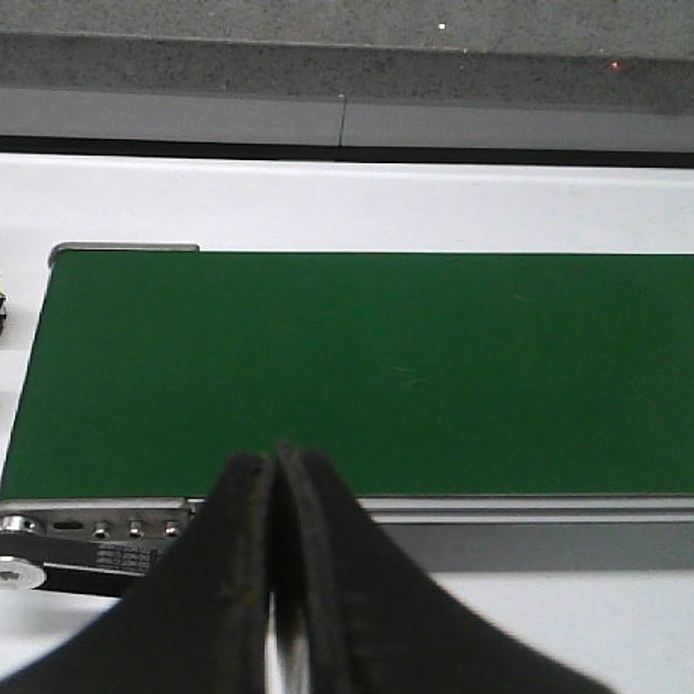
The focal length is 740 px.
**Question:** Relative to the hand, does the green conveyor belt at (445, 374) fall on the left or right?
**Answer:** Right

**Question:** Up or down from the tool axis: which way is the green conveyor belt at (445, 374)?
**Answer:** Down

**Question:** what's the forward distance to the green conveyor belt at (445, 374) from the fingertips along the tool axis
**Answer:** 23 cm

